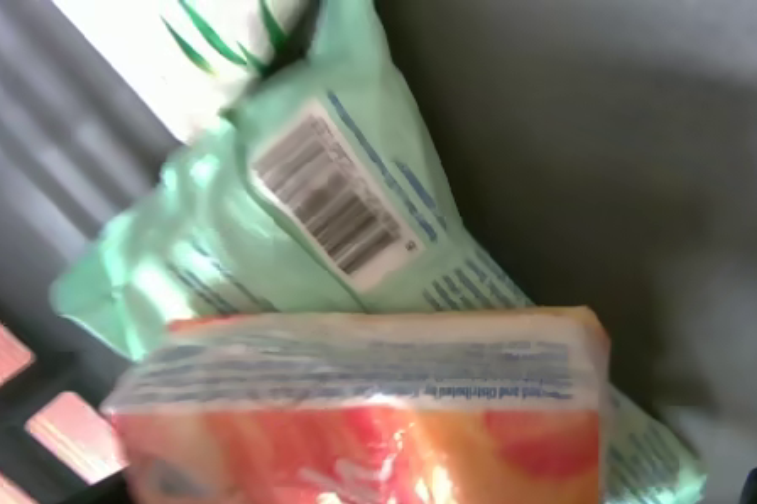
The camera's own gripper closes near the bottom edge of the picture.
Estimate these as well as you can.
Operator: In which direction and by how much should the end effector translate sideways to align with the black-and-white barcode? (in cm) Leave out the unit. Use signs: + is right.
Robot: -2.1
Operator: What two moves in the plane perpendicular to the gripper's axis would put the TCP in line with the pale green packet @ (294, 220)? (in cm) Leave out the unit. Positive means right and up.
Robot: -2.3, 4.5
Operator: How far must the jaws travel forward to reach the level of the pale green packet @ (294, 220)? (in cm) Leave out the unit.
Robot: 1.7
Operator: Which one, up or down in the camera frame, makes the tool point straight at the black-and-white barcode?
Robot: up
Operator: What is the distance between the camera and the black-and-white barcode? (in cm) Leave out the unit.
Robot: 8.8
